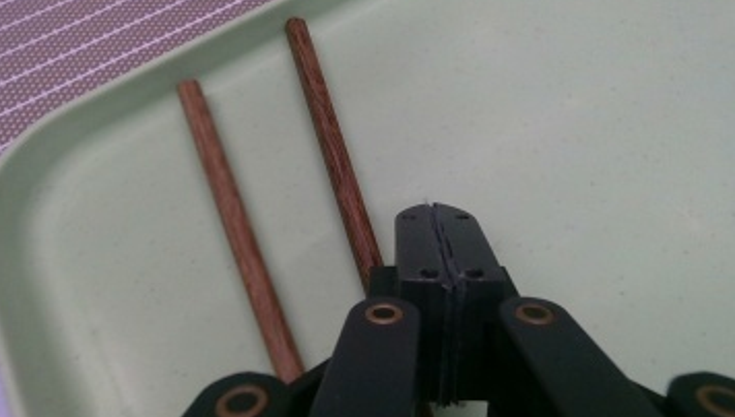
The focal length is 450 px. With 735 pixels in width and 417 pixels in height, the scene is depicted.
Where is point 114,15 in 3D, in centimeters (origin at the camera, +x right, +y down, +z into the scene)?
(-8.9, -6.8, 16.2)

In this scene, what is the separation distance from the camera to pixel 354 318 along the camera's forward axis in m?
0.069

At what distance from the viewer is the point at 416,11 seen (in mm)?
153

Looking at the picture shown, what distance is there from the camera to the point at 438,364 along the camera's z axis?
7.8 centimetres

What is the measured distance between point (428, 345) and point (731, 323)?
82mm

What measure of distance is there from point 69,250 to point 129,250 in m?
0.016

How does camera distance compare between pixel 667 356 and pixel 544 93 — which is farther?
pixel 544 93

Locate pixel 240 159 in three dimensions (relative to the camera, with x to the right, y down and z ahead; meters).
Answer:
(-0.036, -0.014, 0.131)

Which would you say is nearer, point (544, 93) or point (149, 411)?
point (149, 411)

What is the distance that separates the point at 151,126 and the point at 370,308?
0.102m

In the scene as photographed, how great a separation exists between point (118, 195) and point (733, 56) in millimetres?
192

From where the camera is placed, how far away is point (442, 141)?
130 millimetres

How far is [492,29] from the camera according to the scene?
5.80 inches

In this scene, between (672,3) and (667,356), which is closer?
(667,356)

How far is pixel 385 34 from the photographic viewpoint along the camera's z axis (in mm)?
149

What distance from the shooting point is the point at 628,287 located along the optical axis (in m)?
0.109

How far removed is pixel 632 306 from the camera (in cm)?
10.7

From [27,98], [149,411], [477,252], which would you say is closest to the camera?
[477,252]

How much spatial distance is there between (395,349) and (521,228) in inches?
2.68

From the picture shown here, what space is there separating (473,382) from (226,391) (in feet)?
0.138

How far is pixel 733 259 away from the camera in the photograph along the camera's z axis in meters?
0.110

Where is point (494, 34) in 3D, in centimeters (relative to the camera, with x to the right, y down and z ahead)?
(4.2, -5.7, 14.6)

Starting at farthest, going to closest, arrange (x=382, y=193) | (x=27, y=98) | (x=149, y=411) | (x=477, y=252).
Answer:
(x=27, y=98), (x=382, y=193), (x=149, y=411), (x=477, y=252)
